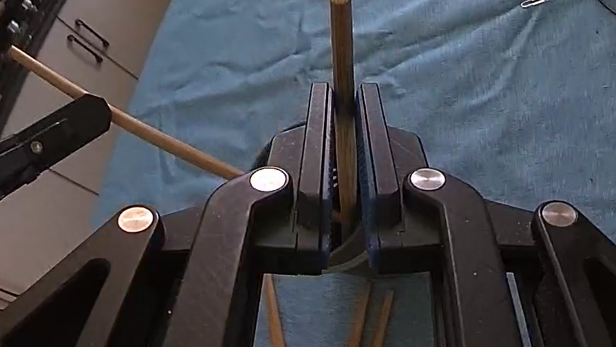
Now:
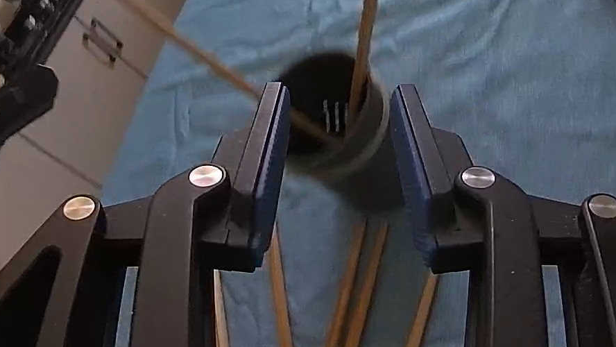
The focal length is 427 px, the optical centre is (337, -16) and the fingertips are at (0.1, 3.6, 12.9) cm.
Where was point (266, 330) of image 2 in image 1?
out of view
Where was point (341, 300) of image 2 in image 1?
out of view
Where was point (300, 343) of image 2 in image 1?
out of view
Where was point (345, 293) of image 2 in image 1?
out of view
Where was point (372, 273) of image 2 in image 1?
[378, 342]
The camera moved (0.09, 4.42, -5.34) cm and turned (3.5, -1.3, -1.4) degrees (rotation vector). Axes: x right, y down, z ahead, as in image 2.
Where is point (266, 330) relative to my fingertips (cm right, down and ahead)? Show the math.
Match in image 1: out of view, so can't triangulate
Depth by eye ~ 23.2 cm
Right of the camera ~ -5.2 cm
Down from the camera ~ 25.2 cm
Offset = (right, down, depth) - fingertips = (-5.2, 25.2, 23.2) - (0.1, 3.6, 12.9) = (-5.3, 21.6, 10.3) cm
Between the fingers? no
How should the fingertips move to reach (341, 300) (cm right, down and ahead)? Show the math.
Match in image 1: out of view, so can't triangulate
Depth by eye ~ 22.4 cm
Right of the camera ~ 0.3 cm
Down from the camera ~ 20.7 cm
Offset = (right, down, depth) - fingertips = (0.3, 20.7, 22.4) - (0.1, 3.6, 12.9) = (0.2, 17.1, 9.5) cm
Between the fingers? no
